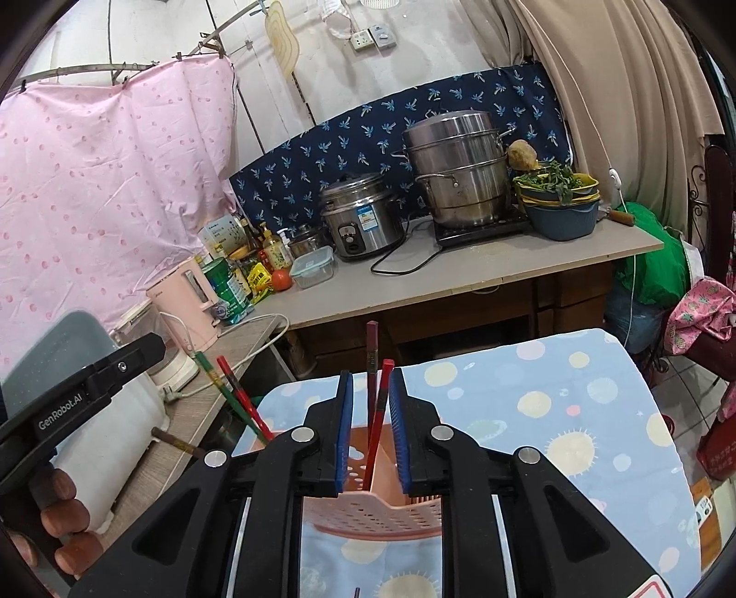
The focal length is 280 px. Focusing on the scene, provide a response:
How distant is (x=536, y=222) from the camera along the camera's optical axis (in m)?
0.645

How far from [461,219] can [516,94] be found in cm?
61.0

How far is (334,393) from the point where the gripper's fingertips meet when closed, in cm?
39.2

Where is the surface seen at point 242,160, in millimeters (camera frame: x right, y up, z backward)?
(-626, 731, -1166)

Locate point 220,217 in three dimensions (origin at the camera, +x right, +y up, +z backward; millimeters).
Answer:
(-683, 421, -1131)

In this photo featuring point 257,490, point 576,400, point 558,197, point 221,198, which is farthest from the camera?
point 221,198

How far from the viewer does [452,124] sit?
598mm

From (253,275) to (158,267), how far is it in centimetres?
37.7

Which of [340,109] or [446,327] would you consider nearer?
[446,327]

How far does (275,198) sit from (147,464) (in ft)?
3.745

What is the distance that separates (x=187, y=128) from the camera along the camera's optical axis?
2.649 feet

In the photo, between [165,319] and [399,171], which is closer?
[165,319]

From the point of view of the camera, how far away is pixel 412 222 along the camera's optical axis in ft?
3.788

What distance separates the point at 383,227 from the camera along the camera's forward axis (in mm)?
894

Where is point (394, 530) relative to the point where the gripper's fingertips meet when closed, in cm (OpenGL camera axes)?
(2.4, -18.5, -9.3)

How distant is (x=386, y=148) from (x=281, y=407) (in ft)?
3.156

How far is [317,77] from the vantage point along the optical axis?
0.926 m

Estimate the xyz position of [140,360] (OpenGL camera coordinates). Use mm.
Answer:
(-129, -29, -120)

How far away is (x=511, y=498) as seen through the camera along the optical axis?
0.058 metres

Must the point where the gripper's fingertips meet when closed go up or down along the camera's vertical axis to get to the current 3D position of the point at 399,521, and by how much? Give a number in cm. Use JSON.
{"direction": "down", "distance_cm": 16.0}

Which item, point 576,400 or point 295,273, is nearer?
point 576,400

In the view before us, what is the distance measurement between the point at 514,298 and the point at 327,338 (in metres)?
0.568

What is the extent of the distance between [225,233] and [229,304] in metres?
0.452

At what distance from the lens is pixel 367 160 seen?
3.330 ft

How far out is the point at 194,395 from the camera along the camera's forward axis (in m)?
0.525

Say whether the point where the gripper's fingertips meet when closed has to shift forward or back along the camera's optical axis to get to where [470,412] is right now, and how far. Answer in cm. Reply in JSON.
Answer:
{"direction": "forward", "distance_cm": 22.7}

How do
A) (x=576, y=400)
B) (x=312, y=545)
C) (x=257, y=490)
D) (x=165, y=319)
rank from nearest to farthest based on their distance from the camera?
(x=257, y=490) < (x=312, y=545) < (x=576, y=400) < (x=165, y=319)
